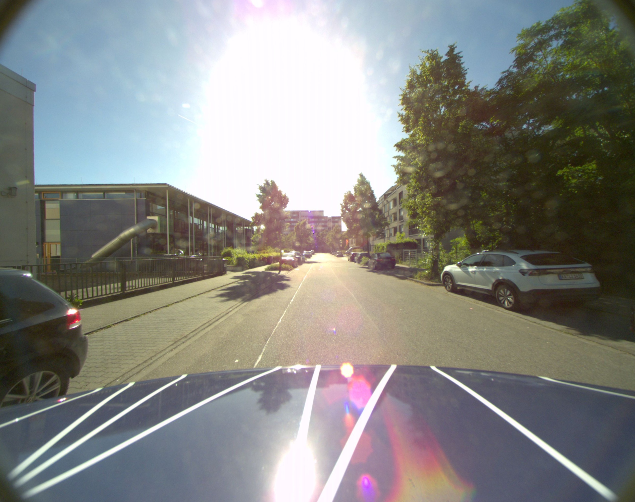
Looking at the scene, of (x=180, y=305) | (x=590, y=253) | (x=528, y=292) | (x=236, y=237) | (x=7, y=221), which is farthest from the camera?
(x=236, y=237)

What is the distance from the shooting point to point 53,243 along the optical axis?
60.7 feet

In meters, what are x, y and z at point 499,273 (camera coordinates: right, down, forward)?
(4.82, 0.54, 5.95)

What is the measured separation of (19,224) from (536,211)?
1945cm

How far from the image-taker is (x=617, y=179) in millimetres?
6549

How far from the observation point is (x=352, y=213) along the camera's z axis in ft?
78.2

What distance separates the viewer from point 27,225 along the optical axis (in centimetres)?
869

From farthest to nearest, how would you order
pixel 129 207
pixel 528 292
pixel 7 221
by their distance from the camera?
pixel 129 207, pixel 7 221, pixel 528 292

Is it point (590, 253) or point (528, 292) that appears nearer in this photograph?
point (528, 292)

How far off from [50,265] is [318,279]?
1803 cm

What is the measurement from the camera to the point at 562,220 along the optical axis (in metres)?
7.74

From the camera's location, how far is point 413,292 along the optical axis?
9358 millimetres

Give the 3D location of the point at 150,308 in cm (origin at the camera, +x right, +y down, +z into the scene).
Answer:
(-496, 161, 658)

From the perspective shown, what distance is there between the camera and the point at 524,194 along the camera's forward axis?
32.0ft

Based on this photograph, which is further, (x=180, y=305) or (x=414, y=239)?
(x=414, y=239)

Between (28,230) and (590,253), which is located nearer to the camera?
(590,253)

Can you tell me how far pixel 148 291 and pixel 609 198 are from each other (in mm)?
15645

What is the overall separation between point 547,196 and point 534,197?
231cm

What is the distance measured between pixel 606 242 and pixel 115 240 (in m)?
26.0

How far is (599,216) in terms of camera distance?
659 centimetres

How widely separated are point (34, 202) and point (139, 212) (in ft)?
33.1

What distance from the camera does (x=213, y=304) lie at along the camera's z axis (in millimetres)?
7234

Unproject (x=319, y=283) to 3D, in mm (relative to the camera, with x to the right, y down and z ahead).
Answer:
(21, 1562, 11654)
